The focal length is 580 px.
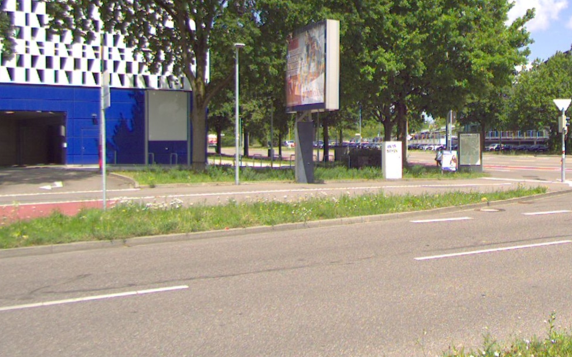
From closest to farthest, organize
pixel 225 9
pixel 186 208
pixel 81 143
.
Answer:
pixel 186 208 → pixel 225 9 → pixel 81 143

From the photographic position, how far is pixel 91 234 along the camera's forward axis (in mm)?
9801

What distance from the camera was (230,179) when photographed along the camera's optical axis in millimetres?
20283

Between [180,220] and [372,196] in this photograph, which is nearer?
[180,220]

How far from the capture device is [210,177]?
20.2m

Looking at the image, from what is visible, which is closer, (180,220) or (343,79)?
(180,220)

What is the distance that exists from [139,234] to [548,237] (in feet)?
21.6

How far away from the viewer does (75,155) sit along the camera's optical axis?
3677 cm

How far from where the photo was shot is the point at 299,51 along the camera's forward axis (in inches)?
808

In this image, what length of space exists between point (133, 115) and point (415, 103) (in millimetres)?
17726

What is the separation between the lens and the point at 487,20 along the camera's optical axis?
2820 centimetres

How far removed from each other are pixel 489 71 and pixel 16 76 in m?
26.2

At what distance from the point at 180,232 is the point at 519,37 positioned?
90.4 ft

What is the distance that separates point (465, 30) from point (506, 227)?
20.5 meters

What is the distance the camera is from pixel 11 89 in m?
35.2

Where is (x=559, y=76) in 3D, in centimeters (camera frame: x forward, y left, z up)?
(7206, -3659, 1295)

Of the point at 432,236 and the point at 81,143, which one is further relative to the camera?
the point at 81,143

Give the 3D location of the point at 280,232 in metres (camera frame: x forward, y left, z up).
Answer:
(10.24, 0.07, -0.89)

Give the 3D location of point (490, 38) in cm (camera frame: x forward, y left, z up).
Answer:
(2769, -1030, 683)

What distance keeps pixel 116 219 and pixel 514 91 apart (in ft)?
213

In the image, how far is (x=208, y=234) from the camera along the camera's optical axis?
394 inches

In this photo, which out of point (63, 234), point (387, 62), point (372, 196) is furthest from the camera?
point (387, 62)

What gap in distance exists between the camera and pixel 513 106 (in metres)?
69.0
